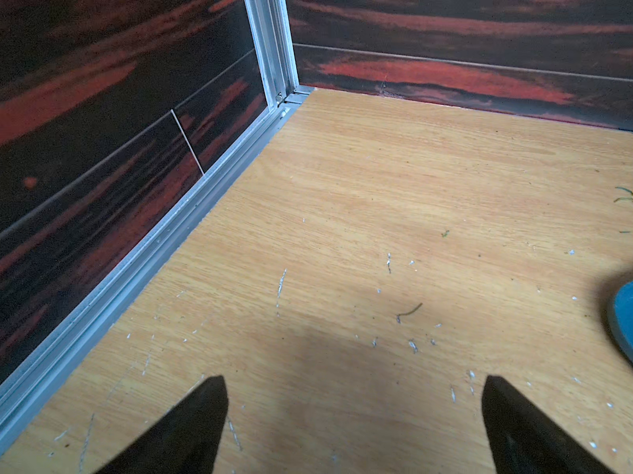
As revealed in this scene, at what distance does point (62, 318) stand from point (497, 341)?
1.156 feet

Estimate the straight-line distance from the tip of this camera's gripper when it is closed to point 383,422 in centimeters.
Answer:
7.3

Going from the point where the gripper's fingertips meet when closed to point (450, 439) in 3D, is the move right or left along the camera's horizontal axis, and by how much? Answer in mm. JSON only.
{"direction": "right", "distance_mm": 60}

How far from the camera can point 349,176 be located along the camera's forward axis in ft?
0.903

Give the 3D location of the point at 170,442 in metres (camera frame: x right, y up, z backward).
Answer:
(-0.036, -0.048, -0.071)

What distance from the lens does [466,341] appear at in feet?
0.533

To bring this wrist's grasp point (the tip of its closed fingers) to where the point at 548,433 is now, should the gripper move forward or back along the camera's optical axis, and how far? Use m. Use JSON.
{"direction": "back", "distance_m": 0.032}

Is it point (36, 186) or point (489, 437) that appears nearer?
point (489, 437)

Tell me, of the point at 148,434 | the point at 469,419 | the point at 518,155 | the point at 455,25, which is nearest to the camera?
the point at 148,434

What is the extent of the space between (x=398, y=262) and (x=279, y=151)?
18.9 cm

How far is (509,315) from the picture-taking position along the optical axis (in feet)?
0.549

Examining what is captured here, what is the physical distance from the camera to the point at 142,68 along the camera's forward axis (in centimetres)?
27.1

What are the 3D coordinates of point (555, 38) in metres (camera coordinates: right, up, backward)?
(0.267, 0.208, -0.267)

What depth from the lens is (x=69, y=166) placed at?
0.784 feet

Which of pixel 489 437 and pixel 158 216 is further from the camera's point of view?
pixel 158 216

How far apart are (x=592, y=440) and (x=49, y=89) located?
40.3 cm

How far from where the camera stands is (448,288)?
186 mm

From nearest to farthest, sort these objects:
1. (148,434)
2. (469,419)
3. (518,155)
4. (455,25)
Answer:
(148,434), (469,419), (518,155), (455,25)

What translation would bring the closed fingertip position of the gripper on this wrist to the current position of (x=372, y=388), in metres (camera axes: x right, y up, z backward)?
(0.022, -0.034, -0.062)

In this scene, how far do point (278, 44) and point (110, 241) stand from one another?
320 mm

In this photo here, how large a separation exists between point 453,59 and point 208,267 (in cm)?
36.9

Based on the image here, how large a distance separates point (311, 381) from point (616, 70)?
0.439 m

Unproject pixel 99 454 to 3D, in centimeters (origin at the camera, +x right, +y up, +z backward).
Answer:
(-11.6, -11.1, -16.0)

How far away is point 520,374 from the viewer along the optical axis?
14.6cm

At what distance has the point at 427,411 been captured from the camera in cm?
14.4

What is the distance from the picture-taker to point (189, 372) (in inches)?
7.03

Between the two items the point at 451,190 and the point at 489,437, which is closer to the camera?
the point at 489,437
